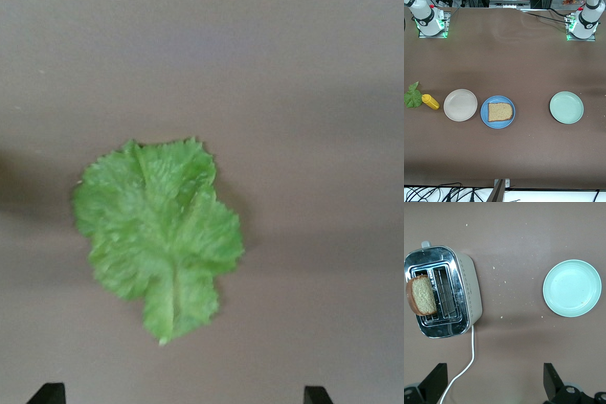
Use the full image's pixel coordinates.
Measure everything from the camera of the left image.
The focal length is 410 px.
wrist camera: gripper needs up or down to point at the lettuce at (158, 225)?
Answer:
up
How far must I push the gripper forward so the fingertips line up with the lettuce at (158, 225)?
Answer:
12.7 cm
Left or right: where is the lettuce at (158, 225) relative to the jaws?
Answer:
left
